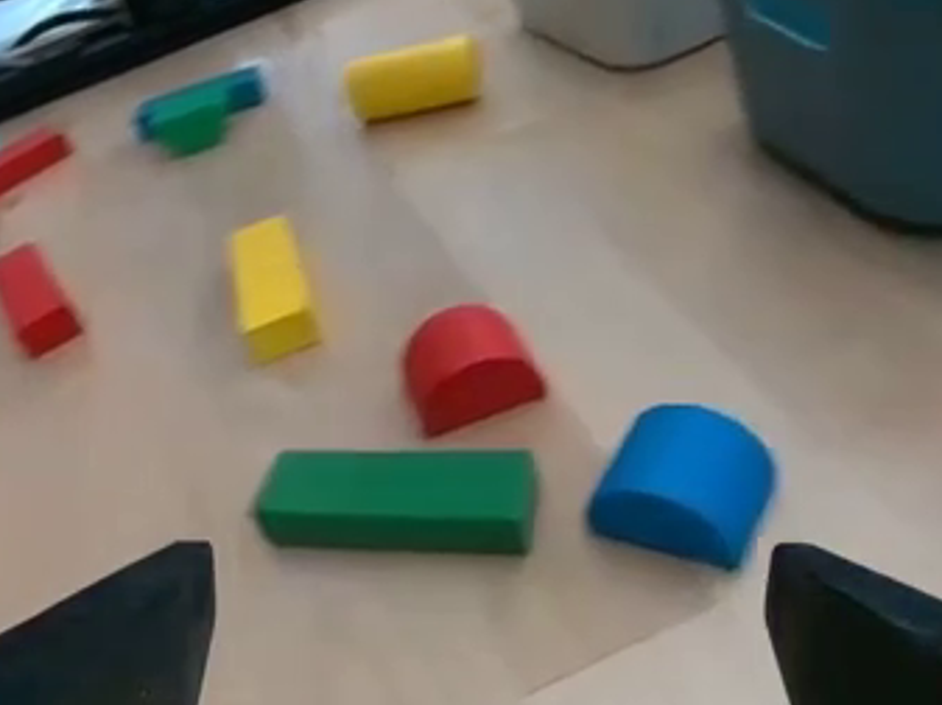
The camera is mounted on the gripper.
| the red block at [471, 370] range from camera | 25.2 centimeters |
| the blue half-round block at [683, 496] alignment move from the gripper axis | right: 5.1 centimeters, then down: 3.0 centimeters |
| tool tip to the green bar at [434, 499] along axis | 10.9 centimeters |
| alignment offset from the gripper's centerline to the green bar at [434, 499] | left: 0.3 centimeters, then down: 4.3 centimeters |
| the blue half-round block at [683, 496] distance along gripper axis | 8.4 centimeters |
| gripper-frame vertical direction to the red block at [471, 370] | down |
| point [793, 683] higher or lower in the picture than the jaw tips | lower |
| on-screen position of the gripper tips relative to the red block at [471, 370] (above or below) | below |
